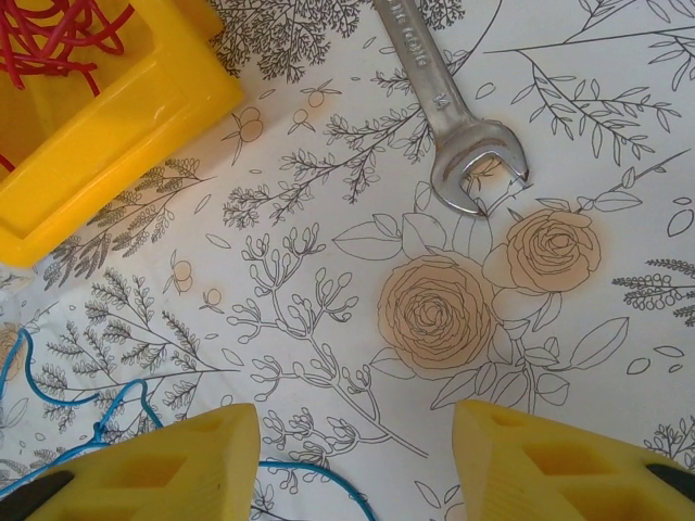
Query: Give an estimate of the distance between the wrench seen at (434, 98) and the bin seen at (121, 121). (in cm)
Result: approx. 10.9 cm
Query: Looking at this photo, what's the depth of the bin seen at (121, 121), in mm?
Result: approx. 146 mm
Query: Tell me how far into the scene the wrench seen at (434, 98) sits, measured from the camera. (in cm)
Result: approx. 14.4 cm
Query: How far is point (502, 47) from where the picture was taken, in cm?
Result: approx. 14.1 cm
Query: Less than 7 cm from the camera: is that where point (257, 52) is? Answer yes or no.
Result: no
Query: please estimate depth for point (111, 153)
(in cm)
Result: approx. 15.2 cm
